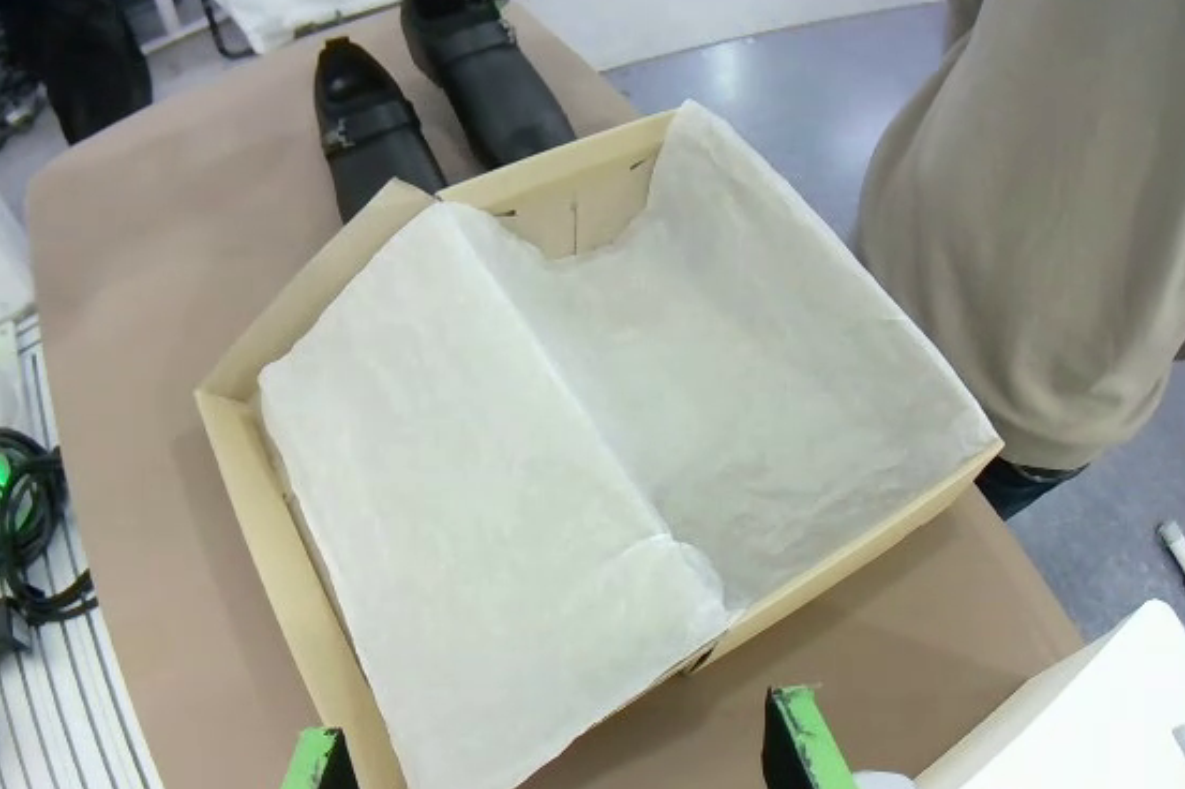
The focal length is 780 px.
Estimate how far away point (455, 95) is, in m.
0.602
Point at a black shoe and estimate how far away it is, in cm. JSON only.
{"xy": [369, 121], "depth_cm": 57.3}
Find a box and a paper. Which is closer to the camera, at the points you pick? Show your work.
Box: at (568, 200), depth ≈ 54.7 cm
Paper: at (558, 464), depth ≈ 40.9 cm
Depths: 40.9 < 54.7
Answer: paper
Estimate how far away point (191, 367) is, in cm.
56.7
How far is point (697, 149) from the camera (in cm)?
53.9
